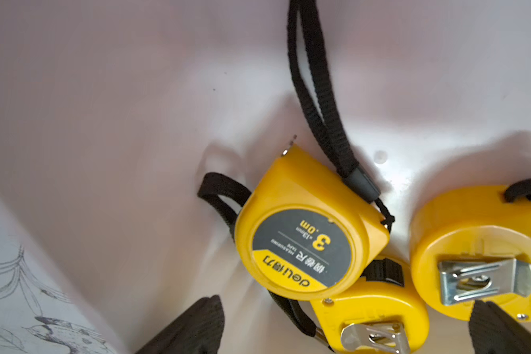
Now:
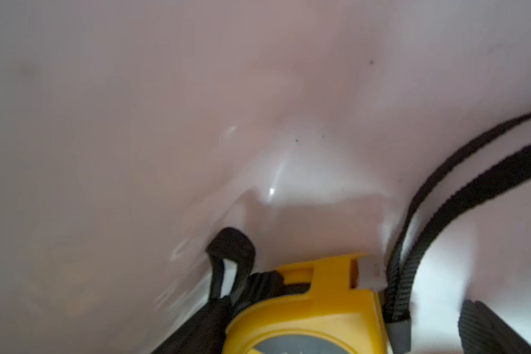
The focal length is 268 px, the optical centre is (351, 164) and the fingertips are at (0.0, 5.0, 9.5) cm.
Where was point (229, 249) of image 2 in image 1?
[216, 187]
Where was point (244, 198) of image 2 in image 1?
[212, 151]
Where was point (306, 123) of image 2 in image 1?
[208, 72]
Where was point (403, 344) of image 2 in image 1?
[369, 188]
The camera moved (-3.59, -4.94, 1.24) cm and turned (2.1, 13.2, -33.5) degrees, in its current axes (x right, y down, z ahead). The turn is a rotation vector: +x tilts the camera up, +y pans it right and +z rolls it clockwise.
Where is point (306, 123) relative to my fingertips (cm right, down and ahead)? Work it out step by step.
In image 1: (208, 72)
Lens distortion: small
Corrected for the turn = (208, 72) rotated by (-2.1, -13.2, 33.5) degrees = (210, -18)
Parallax in y = -18 - 123 = -141 px
Pixels from centre = -18 - 164 = -182 px
Depth = (focal length * move down - pixels from centre * move ahead) / parallax = (268 * (-4.94) - (-182) * 1.24) / (-141) = (-1323.92 - (-225.68)) / (-141) = -1098.24 / (-141) = 7.8 cm
Right of the camera = (x - centre x) * depth / focal length = (306 - 351) * 7.8 / 268 = -1.3 cm
Down from the camera = (y - centre y) * depth / focal length = (123 - 164) * 7.8 / 268 = -1.2 cm
From the fingertips = (right, down, depth) - fingertips = (-1.3, -1.2, 7.8) - (0.0, 5.0, 9.5) = (-1.3, -6.2, -1.7) cm
Between the fingers? no
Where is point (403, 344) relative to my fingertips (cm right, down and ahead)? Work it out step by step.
In image 1: (369, 188)
Lens distortion: small
Corrected for the turn = (369, 188) rotated by (-2.1, -13.2, 33.5) degrees = (291, 186)
Parallax in y = 186 - 344 = -158 px
Pixels from centre = 186 - 164 = 22 px
Depth = (focal length * move down - pixels from centre * move ahead) / parallax = (268 * (-4.94) - 22 * 1.24) / (-158) = (-1323.92 - 27.28) / (-158) = -1351.2 / (-158) = 8.6 cm
Right of the camera ~ 1.7 cm
Down from the camera ~ 5.4 cm
From the fingertips = (right, down, depth) - fingertips = (1.7, 5.4, 8.6) - (0.0, 5.0, 9.5) = (1.7, 0.4, -0.9) cm
Between the fingers? yes
